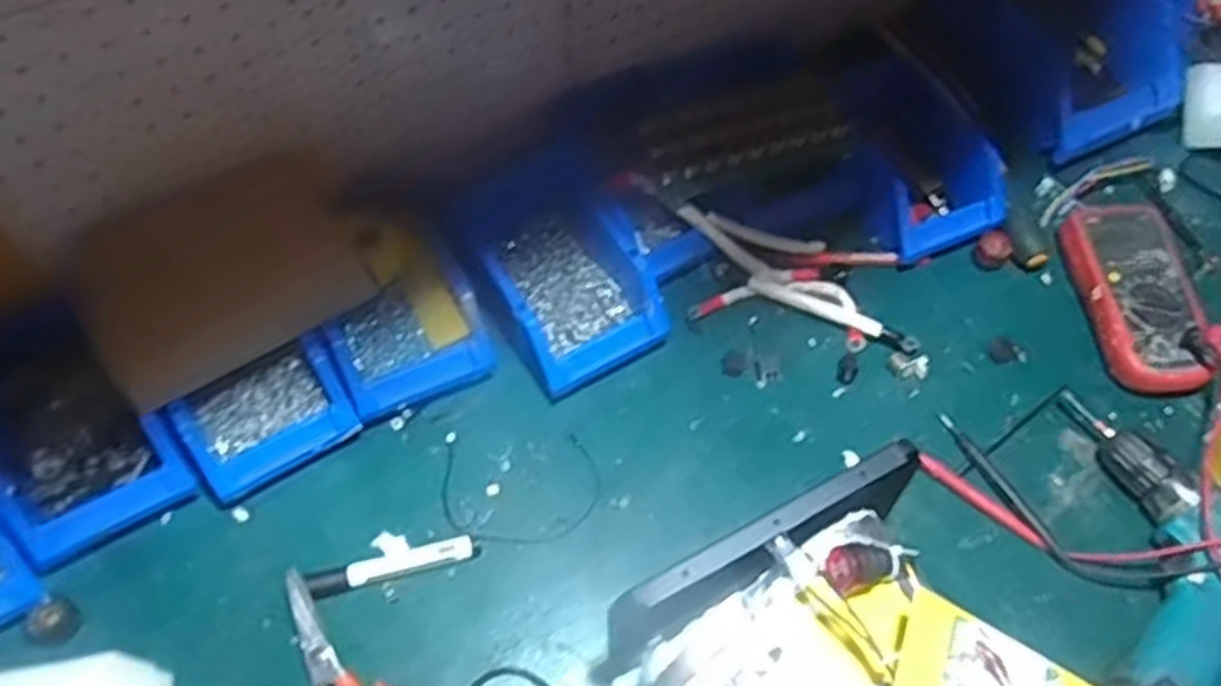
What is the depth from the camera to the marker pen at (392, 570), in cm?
67.9
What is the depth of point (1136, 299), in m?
0.777
